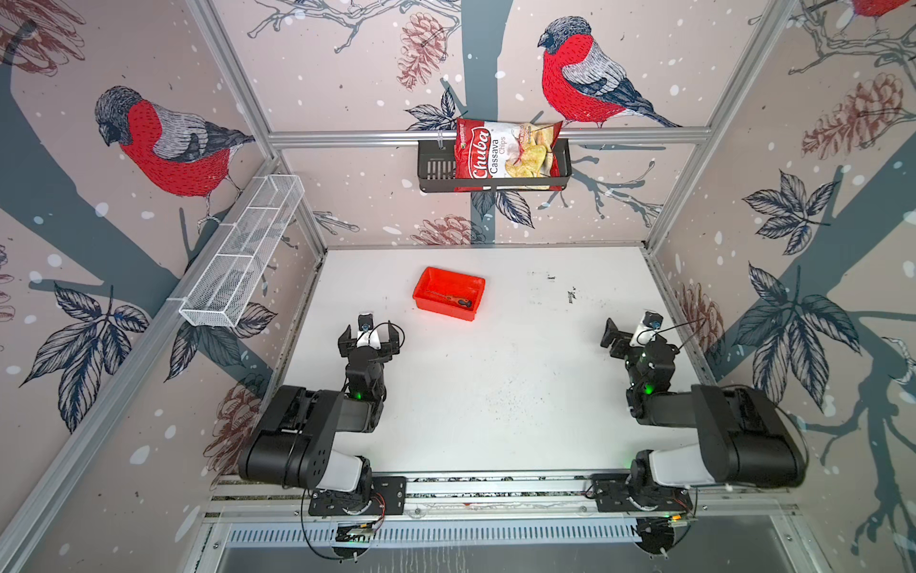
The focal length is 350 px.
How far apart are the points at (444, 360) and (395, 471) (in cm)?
28.8
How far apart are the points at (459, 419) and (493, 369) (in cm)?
16.6
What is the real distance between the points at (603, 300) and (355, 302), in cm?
77.2
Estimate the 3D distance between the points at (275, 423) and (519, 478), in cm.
55.1
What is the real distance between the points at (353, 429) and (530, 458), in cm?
42.9
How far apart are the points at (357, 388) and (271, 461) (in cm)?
26.6
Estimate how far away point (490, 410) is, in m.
0.872
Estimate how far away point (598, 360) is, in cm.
96.5
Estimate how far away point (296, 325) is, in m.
1.092
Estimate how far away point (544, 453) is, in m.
0.814
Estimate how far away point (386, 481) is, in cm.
76.4
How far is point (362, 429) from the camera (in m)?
0.650
